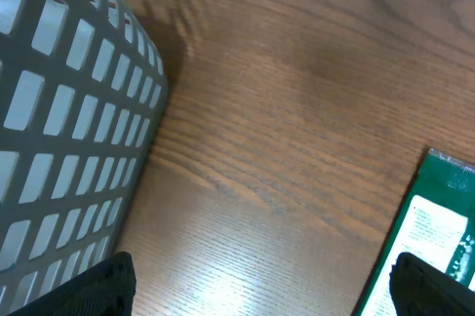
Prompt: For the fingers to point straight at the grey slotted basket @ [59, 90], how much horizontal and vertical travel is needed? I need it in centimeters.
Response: Left 10 centimetres and up 3 centimetres.

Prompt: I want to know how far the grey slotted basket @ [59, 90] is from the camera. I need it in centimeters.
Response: Approximately 16 centimetres.

